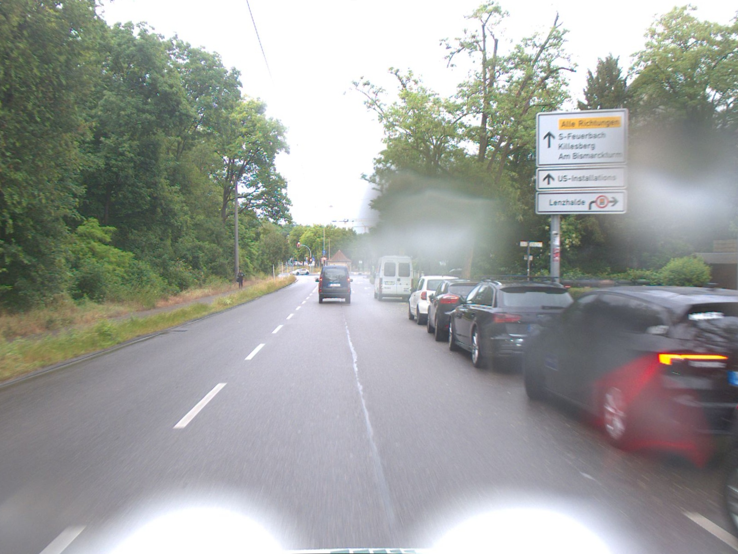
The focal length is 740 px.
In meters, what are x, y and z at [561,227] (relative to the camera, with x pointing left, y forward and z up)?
(-9.48, 36.98, 2.31)

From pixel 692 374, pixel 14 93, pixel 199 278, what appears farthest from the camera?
pixel 199 278

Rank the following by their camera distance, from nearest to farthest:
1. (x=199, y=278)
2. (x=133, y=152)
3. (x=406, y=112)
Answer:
(x=406, y=112), (x=133, y=152), (x=199, y=278)

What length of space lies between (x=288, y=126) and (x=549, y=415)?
70.1 metres

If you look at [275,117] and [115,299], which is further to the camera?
[275,117]

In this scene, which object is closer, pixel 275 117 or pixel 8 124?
pixel 8 124

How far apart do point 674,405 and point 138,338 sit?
14.7 m

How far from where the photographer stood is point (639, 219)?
120ft

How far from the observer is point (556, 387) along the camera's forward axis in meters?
9.46

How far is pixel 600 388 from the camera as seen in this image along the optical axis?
6.37m

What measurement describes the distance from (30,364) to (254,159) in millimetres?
64381

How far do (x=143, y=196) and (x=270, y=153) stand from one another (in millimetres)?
31813

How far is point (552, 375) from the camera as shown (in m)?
9.15

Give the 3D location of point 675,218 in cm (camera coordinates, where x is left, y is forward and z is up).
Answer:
(-1606, 3948, 292)

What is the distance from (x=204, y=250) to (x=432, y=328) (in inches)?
1778

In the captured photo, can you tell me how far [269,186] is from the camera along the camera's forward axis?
249 ft

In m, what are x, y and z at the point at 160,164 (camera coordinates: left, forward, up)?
(12.19, 43.25, 6.27)

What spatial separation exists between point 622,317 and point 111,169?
3826cm

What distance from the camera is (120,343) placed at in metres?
17.1

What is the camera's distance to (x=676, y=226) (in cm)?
3810

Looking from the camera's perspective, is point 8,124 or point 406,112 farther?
point 406,112

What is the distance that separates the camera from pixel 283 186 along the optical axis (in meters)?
77.2

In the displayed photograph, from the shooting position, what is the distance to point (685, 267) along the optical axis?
2830cm
